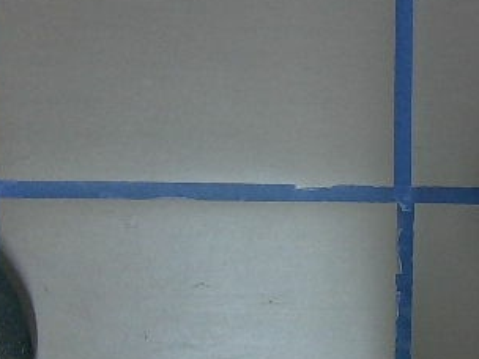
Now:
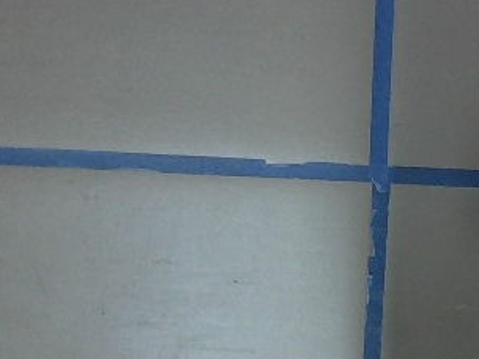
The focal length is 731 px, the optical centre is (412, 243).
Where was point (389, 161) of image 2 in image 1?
[413, 182]
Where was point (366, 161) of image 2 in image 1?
[390, 183]
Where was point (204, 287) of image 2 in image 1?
[240, 308]
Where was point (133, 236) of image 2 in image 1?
[172, 263]
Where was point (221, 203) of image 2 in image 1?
[255, 228]
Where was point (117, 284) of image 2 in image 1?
[158, 308]
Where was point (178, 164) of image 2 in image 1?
[214, 193]
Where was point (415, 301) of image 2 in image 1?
[442, 315]
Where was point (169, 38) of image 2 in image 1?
[202, 75]
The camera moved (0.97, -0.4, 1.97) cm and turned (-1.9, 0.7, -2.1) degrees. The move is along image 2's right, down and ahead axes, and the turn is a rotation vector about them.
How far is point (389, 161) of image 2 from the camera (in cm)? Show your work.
In image 1: (413, 182)
Lens distortion: small
Without the rotation = (413, 182) rotated by (1.9, -0.7, 2.1) degrees = (407, 157)
Shift in x = 407 − 389 = 18 px
Pixels from centre = 407 − 412 = -5 px
Depth = (focal length × move right − pixels from centre × move ahead) ÷ shift = (731 × 0.97 − (-5) × 1.97) ÷ 18 = (709.07 − (-9.85)) ÷ 18 = 718.92 ÷ 18 = 39.9 cm
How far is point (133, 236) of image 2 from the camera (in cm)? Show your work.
In image 1: (172, 263)
Lens distortion: small
Without the rotation = (172, 263) rotated by (1.9, -0.7, 2.1) degrees = (162, 230)
Shift in x = 162 − 133 = 29 px
Pixels from centre = 162 − 412 = -250 px
Depth = (focal length × move right − pixels from centre × move ahead) ÷ shift = (731 × 0.97 − (-250) × 1.97) ÷ 29 = (709.07 − (-492.5)) ÷ 29 = 1201.57 ÷ 29 = 41.4 cm
